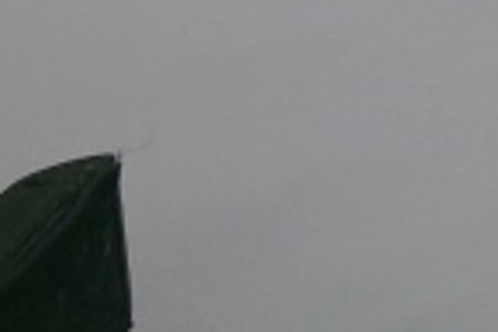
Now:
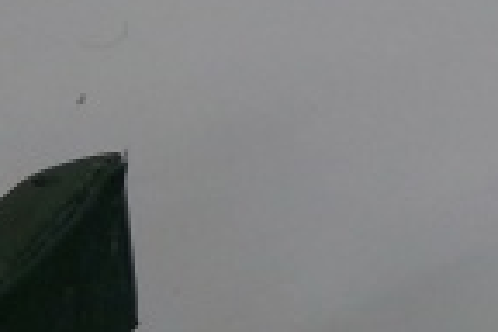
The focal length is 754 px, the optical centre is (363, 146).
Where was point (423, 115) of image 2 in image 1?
[420, 223]
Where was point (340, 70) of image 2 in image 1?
[346, 179]
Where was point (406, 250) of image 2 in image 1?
out of view
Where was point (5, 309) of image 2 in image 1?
on the gripper
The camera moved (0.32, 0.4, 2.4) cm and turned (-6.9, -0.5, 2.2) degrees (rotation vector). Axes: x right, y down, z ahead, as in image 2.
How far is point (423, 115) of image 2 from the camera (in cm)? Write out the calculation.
Match in image 1: (420, 223)
Lens distortion: small
Corrected for the turn = (420, 223) rotated by (6.9, 0.5, -2.2) degrees = (427, 130)
Parallax in y = 130 - 115 = 15 px
Pixels from centre = 130 - 146 = -16 px
Depth = (focal length * move down - pixels from centre * move ahead) / parallax = (754 * 0.4 - (-16) * 2.4) / 15 = (301.6 - (-38.4)) / 15 = 340 / 15 = 22.7 cm
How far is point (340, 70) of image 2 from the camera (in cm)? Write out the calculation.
Match in image 1: (346, 179)
Lens distortion: small
Corrected for the turn = (346, 179) rotated by (6.9, 0.5, -2.2) degrees = (352, 89)
Parallax in y = 89 - 70 = 19 px
Pixels from centre = 89 - 146 = -57 px
Depth = (focal length * move down - pixels from centre * move ahead) / parallax = (754 * 0.4 - (-57) * 2.4) / 19 = (301.6 - (-136.8)) / 19 = 438.4 / 19 = 23.1 cm
